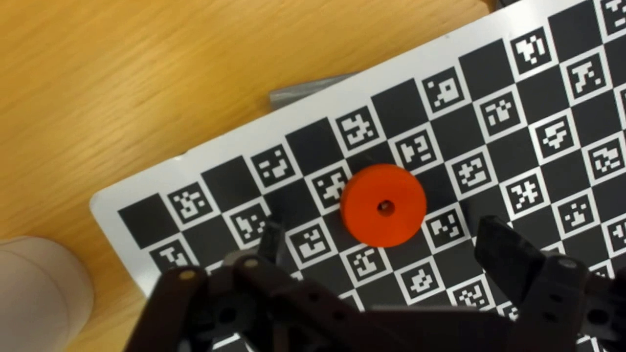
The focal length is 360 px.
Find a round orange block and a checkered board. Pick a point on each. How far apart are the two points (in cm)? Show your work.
Round orange block: pixel (384, 205), depth ≈ 16.1 cm
Checkered board: pixel (464, 132), depth ≈ 15.8 cm
Offset across the image ≈ 4.8 cm
Depth offset = 16.1 − 15.8 = 0.3 cm
Total distance = √(offset across the image² + depth offset²) = √(4.8² + 0.3²) = 4.8 cm
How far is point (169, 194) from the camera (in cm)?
15.6
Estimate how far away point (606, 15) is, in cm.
15.0
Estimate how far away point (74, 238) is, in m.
0.178
